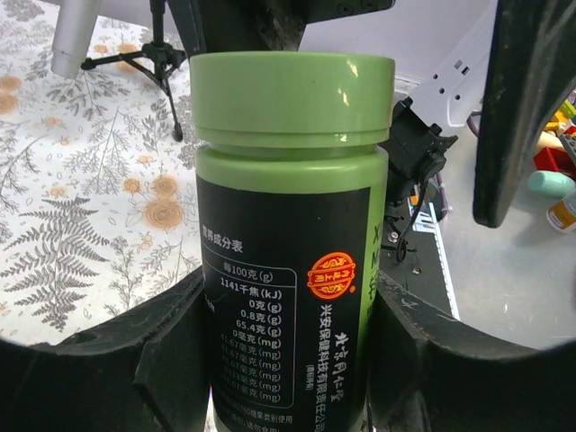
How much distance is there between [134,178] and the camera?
48.6 cm

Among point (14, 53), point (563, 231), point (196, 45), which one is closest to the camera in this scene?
point (196, 45)

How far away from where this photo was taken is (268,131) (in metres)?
0.079

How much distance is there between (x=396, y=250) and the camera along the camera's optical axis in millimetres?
506

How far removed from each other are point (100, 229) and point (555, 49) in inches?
17.51

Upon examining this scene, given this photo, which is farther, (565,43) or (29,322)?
(29,322)

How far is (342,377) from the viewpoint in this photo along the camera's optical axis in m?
0.101

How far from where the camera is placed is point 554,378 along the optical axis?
41 mm

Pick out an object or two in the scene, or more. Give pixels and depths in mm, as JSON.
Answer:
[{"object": "green pill bottle", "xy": [290, 270], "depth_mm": 87}]

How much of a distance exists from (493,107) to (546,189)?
2.214ft

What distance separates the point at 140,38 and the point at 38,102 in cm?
21.0

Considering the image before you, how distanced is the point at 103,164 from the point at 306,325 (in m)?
0.468

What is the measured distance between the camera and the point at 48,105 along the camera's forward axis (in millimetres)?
519

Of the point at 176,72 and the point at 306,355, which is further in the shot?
the point at 176,72

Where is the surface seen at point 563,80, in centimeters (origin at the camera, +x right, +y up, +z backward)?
(6.8, 3.3, -9.3)

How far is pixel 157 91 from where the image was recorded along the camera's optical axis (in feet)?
1.911

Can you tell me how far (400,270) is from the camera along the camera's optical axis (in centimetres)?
49.6

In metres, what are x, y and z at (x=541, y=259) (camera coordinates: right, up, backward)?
(0.384, -0.066, -0.573)
